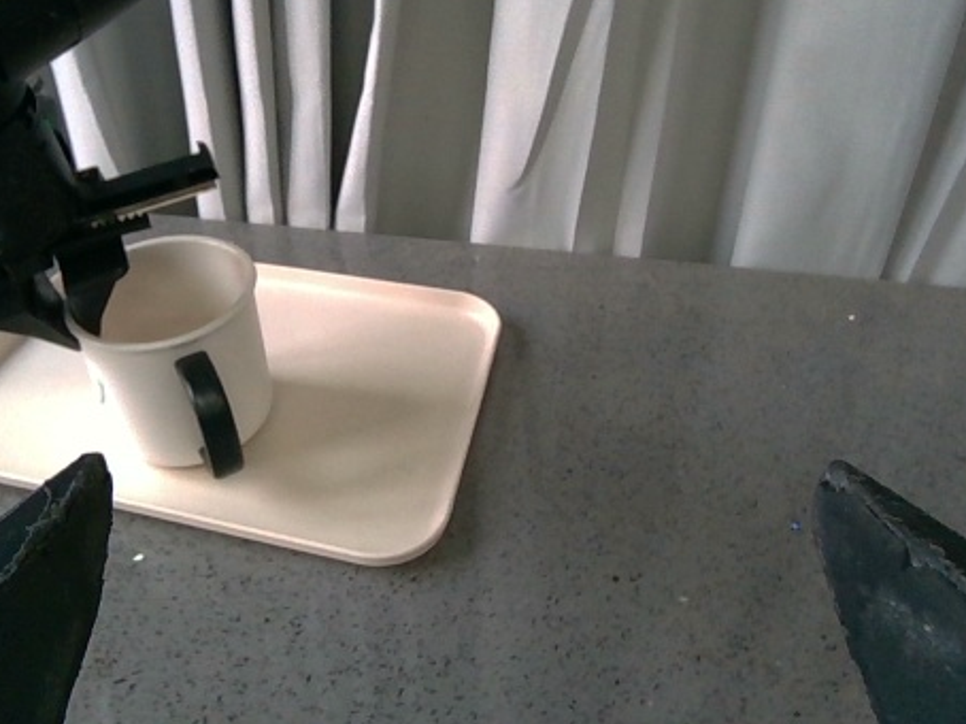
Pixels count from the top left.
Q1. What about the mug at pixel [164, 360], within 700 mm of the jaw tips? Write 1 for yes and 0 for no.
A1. 1

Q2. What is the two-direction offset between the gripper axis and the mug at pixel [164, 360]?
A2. left: 111 mm; down: 145 mm

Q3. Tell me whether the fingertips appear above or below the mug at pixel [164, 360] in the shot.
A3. below

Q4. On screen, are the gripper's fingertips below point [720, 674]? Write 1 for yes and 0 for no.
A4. 0

